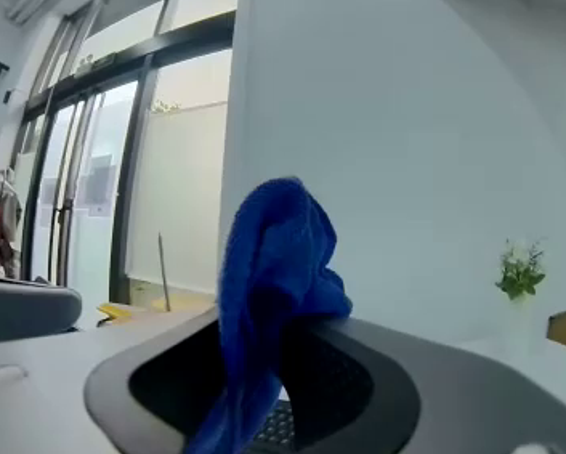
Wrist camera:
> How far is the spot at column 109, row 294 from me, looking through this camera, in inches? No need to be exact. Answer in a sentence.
In camera coordinates, the spot at column 109, row 294 has a depth of 57 in.
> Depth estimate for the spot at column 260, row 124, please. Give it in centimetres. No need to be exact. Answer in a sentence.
In camera coordinates, the spot at column 260, row 124 has a depth of 99 cm.
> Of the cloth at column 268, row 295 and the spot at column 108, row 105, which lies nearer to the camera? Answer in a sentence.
Of the spot at column 108, row 105 and the cloth at column 268, row 295, the one nearer the lens is the cloth at column 268, row 295.
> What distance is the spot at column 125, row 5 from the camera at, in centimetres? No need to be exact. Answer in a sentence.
The camera sees the spot at column 125, row 5 at a depth of 175 cm.
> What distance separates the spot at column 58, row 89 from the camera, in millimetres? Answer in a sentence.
Measured from the camera, the spot at column 58, row 89 is 1770 mm away.
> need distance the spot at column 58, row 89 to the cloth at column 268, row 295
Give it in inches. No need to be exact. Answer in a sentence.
The spot at column 58, row 89 and the cloth at column 268, row 295 sit about 133 in from each other.
